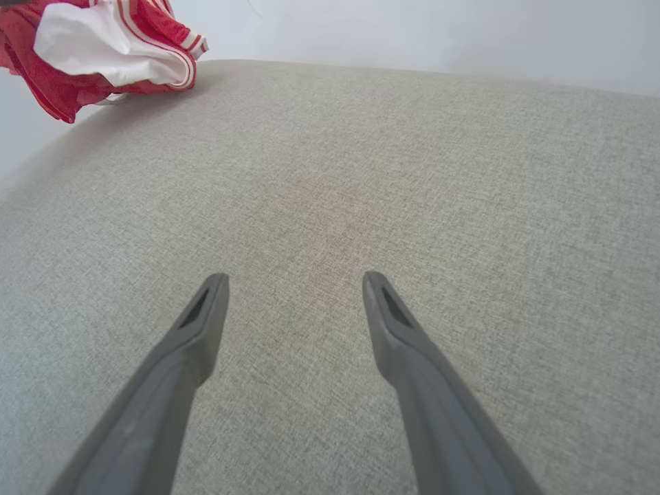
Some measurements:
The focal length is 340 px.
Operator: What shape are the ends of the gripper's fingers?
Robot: Narrow and rounded
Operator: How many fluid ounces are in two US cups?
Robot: 16 fluid ounces
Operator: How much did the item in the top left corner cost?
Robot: Can't tell from the photo
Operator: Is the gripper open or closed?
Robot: Open
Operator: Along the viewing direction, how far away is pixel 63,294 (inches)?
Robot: 7.4 inches
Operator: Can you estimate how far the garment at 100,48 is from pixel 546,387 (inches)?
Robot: 15.6 inches
